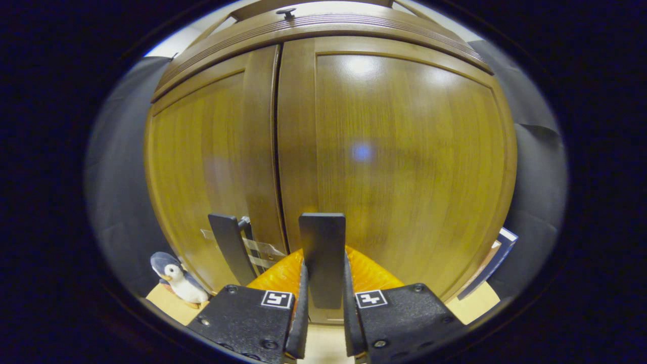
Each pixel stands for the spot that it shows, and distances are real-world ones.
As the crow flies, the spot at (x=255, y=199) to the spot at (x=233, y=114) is 9.5 centimeters.
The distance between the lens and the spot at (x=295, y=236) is 14.7 centimeters.
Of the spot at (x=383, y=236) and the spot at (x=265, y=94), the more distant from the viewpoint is the spot at (x=383, y=236).
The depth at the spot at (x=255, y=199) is 13.6 centimeters.
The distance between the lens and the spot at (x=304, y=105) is 11.5 centimeters.
